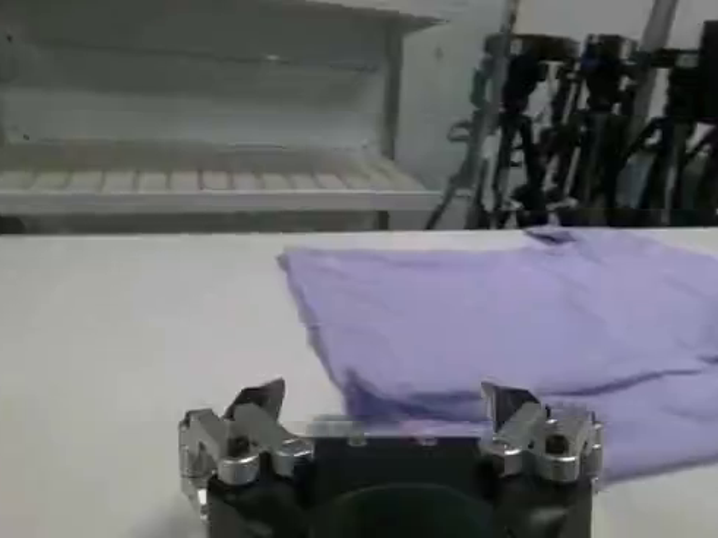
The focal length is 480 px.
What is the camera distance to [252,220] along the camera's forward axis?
1.243m

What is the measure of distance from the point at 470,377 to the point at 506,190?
0.915 m

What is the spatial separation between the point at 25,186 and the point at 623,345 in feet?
2.983

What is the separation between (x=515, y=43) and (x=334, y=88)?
1.444 feet

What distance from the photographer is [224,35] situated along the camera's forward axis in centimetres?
110.1

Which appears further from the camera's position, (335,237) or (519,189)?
(519,189)

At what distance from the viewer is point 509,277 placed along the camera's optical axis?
506 mm

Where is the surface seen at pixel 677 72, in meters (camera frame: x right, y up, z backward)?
(0.852, 0.526, -1.295)

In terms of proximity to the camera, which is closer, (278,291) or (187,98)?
(278,291)

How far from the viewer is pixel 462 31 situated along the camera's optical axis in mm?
1243

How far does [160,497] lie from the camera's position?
0.747ft

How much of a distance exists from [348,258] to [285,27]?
85.1 centimetres

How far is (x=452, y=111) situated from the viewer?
1322 millimetres

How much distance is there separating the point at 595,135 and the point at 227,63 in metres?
0.940

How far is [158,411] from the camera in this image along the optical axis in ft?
0.919

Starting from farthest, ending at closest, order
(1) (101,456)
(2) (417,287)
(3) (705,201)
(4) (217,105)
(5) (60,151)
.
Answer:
1. (3) (705,201)
2. (4) (217,105)
3. (5) (60,151)
4. (2) (417,287)
5. (1) (101,456)

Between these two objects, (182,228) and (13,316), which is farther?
(182,228)

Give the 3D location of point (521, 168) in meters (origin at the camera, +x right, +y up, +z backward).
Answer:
(0.387, 0.239, -1.157)

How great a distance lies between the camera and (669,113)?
4.390ft

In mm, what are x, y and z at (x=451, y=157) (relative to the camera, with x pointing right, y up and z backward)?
(260, 316, -1372)

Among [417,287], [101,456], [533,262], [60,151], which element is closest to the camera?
[101,456]

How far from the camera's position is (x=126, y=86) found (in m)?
1.079

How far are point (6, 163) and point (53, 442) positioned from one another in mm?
894
